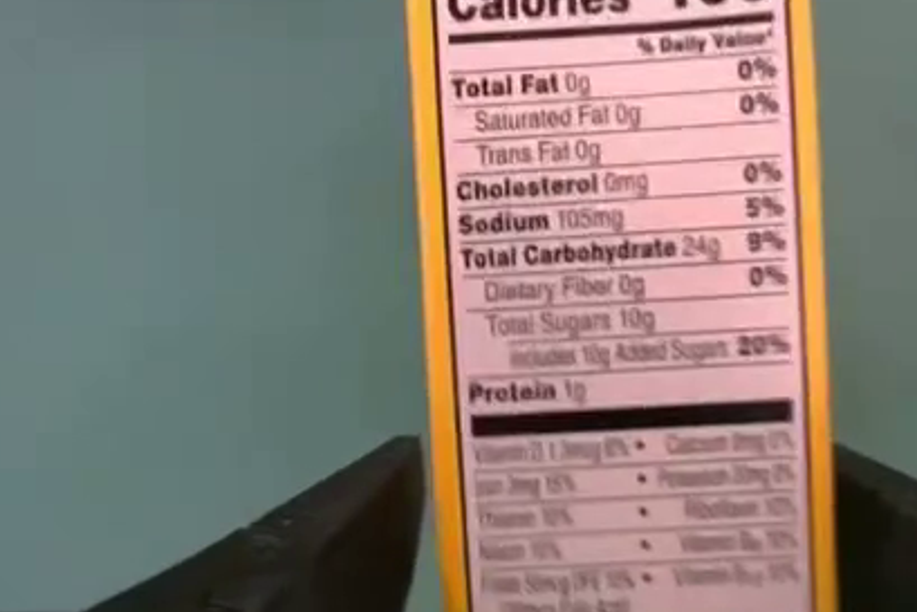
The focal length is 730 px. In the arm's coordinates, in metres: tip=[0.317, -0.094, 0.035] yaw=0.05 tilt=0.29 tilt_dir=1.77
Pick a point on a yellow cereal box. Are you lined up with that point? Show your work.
Yellow cereal box: at (619, 314)
Going straight down, the gripper lands at: (611, 468)
Gap right in the picture: about 0.000 m
Gap up in the picture: about 0.024 m
Picture right, in the arm's axes = (cos(yaw), sin(yaw)) = (cos(0.05), sin(0.05)) = (0.999, 0.050)
Picture up, in the arm's axes = (-sin(yaw), cos(yaw)) = (-0.050, 0.999)
Move = gap right * picture right + gap up * picture up = 0.000 * (0.999, 0.050) + 0.024 * (-0.050, 0.999) = (-0.001, 0.024) m
New position = tip + move = (0.317, -0.094) + (-0.001, 0.024) = (0.316, -0.070) m
Distance to move = sqrt((-0.001)^2 + 0.024^2) = 0.024 m
Lined up (within 0.02 m)? 0.024 >= 0.02, so no
